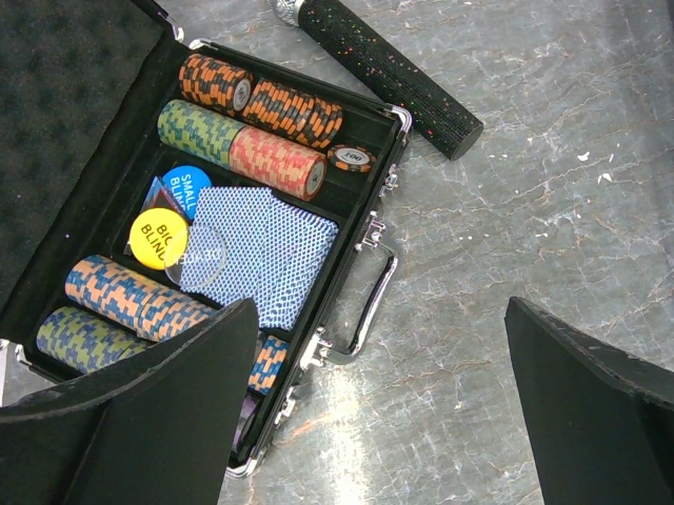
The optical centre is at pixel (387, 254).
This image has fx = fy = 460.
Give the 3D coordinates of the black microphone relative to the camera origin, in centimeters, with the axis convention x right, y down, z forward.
(4.9, -10.0, 35.8)

